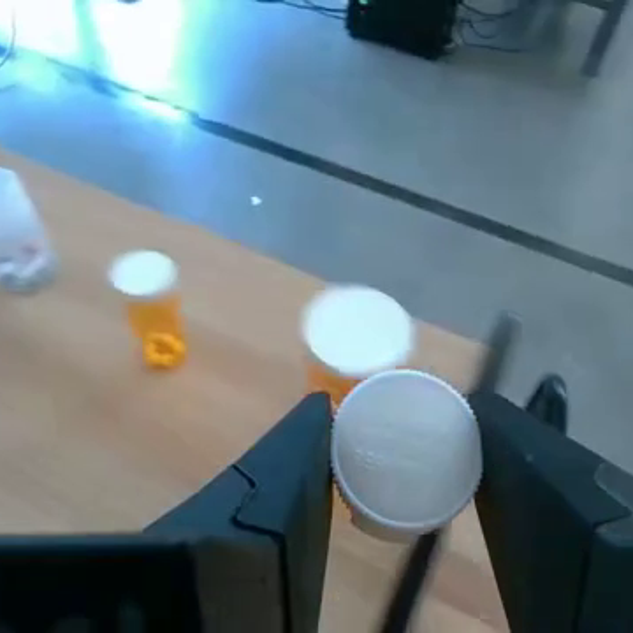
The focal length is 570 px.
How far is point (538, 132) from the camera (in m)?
2.077
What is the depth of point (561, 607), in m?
0.067
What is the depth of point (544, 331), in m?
1.472
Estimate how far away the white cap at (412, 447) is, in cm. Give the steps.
Real size ≈ 2.5 cm
Edge pixels: (336, 481), (475, 421)
Size in pixels = √((475 − 336)² + (481 − 421)²) = 151 px
Distance from the camera = focal length × real size ÷ size in pixels = 570 × 2.5 ÷ 151 = 9.4 cm
